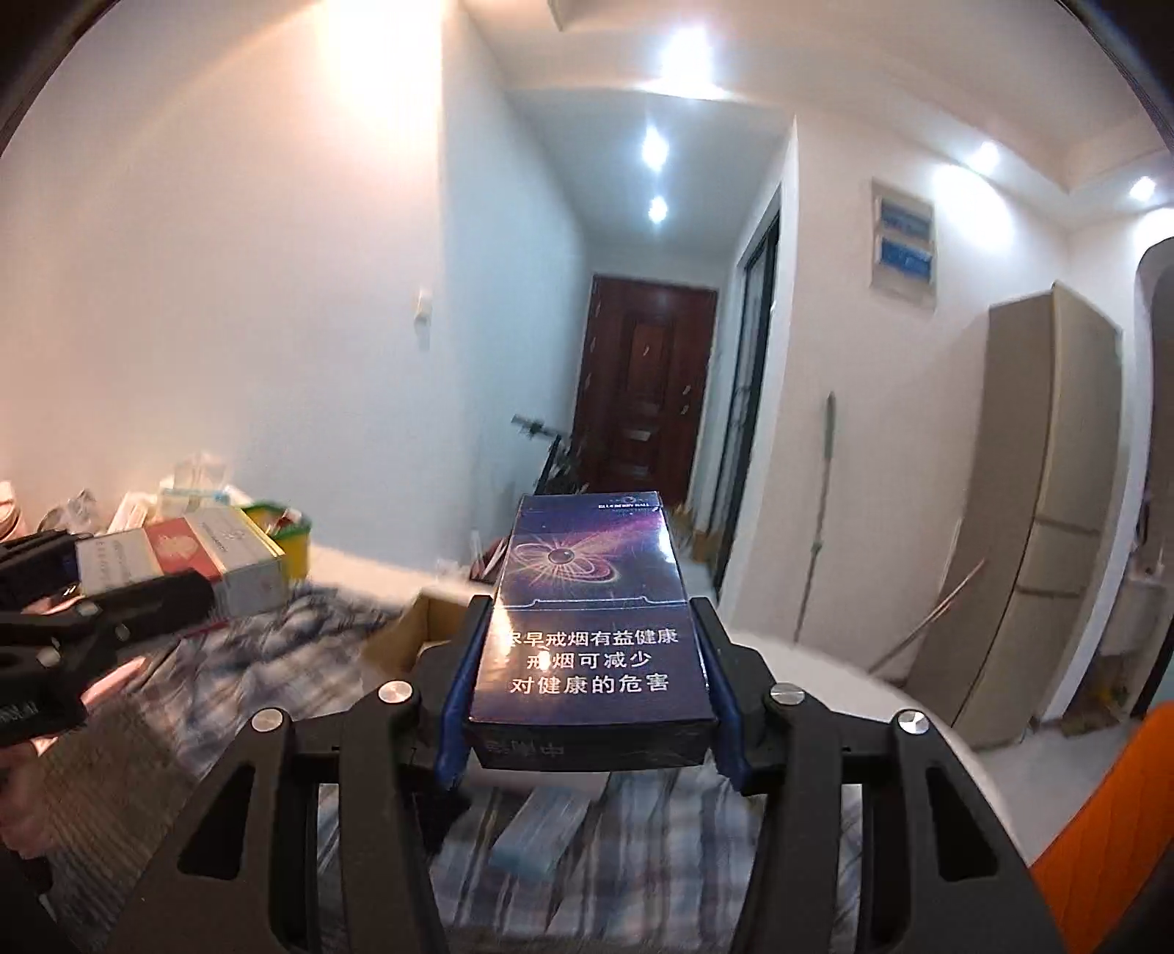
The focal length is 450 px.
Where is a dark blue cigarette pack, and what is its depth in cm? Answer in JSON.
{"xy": [593, 674], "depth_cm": 8.7}
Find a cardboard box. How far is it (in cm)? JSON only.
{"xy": [218, 541], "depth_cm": 12.3}
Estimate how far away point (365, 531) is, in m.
1.303
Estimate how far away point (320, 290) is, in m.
0.890
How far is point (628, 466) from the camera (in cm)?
433.2
